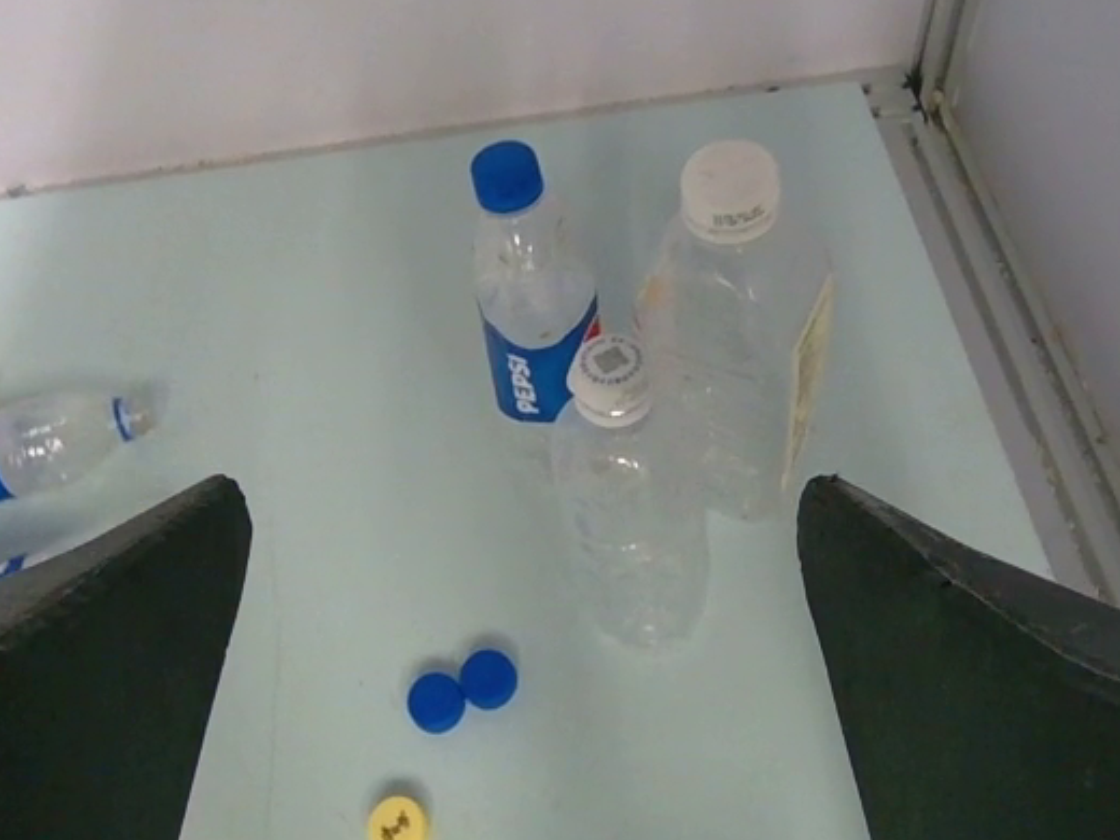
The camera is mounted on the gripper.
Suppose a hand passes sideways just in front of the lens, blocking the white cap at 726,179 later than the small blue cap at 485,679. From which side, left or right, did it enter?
left
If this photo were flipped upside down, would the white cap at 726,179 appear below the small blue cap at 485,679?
yes
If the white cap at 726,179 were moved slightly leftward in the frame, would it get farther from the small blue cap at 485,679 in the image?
no
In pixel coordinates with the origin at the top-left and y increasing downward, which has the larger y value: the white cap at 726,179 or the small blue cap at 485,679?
the small blue cap
